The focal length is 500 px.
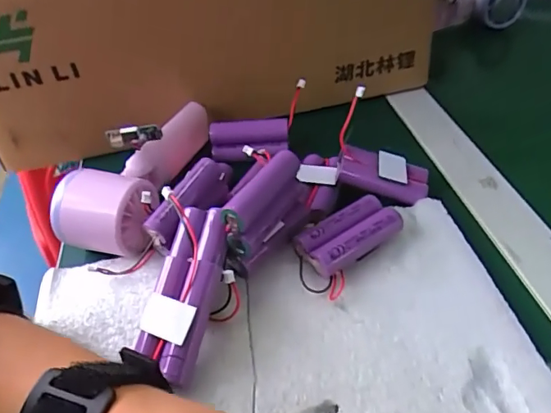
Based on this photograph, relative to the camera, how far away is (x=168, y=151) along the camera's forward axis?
380mm

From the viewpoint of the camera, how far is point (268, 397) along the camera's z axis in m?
0.253

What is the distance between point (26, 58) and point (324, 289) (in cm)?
29.0

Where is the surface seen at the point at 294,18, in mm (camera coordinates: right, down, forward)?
(13, -123, 326)

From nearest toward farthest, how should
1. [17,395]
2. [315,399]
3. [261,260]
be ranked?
[17,395]
[315,399]
[261,260]

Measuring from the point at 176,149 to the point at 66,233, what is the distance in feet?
0.340

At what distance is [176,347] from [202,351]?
0.095ft

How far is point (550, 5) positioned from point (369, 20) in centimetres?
39.1

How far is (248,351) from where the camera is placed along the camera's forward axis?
0.276m

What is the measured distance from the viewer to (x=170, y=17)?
349 millimetres

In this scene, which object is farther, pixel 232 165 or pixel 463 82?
pixel 463 82

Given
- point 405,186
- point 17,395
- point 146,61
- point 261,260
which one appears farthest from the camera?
point 146,61

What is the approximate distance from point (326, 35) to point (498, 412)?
0.275 m

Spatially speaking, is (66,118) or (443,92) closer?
(66,118)

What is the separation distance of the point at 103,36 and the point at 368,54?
9.18 inches

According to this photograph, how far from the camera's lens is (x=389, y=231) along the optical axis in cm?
32.3

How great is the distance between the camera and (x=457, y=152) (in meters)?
0.408

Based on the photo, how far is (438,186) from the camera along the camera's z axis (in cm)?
37.1

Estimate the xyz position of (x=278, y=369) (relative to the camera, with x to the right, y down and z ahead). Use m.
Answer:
(0.001, 0.087, 0.265)

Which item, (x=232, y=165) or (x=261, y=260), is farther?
(x=232, y=165)

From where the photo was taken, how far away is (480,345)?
266mm

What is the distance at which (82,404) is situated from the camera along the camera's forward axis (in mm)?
185

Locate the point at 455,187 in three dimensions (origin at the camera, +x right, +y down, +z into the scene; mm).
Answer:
(136, -15, 378)
